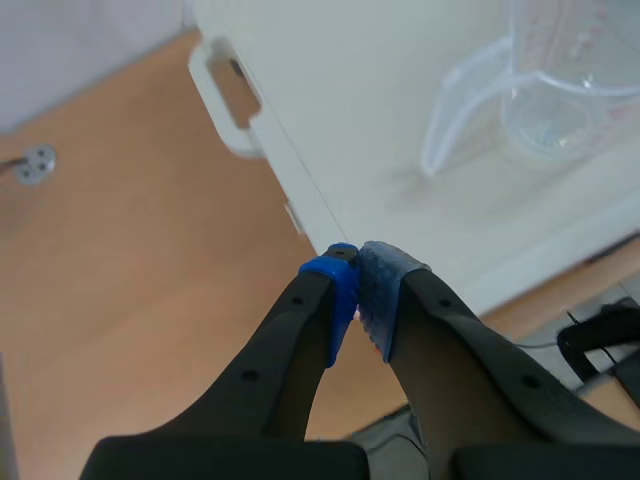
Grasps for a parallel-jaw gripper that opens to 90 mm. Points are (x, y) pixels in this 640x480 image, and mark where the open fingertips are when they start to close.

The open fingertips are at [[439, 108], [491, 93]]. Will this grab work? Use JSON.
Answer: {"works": false, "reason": "finger_hits_object"}

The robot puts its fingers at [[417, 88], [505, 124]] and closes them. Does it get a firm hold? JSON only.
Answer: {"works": true}

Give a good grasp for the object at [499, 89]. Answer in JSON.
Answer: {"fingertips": [[435, 88], [497, 113]]}

